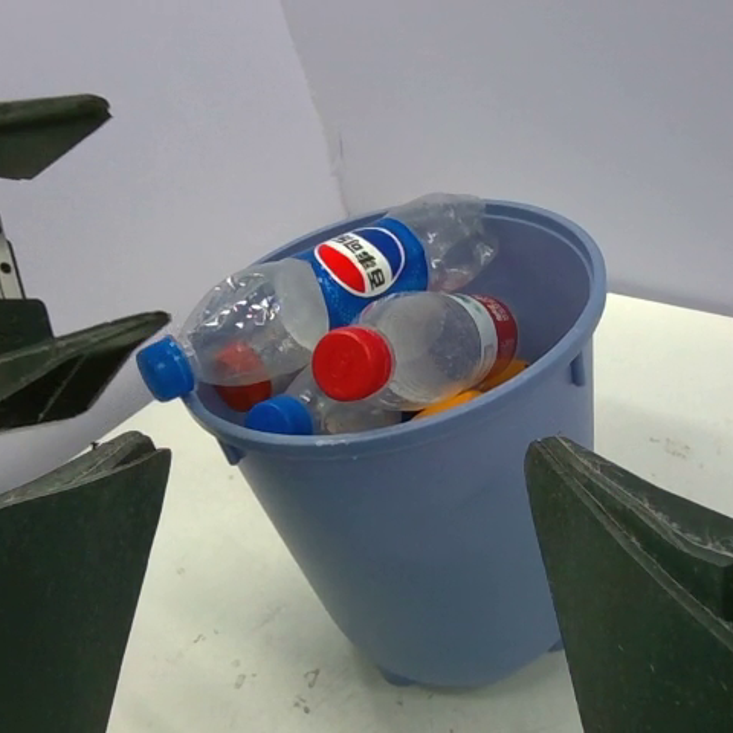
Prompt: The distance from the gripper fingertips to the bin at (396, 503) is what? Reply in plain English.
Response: Distance from the fingertips to the bin at (396, 503): 16.6 cm.

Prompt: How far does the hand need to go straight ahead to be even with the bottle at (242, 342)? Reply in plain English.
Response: Projected onto the approach axis, the distance from the fingertips to the bottle at (242, 342) comes to 14.3 cm.

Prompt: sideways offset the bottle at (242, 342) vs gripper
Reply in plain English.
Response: To be in line with the bottle at (242, 342), the fingertips should slide 5.5 cm to the left.

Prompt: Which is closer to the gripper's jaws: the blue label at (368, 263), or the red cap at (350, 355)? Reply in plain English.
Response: If you compare the blue label at (368, 263) and the red cap at (350, 355), the one nearest the gripper jaws is the red cap.

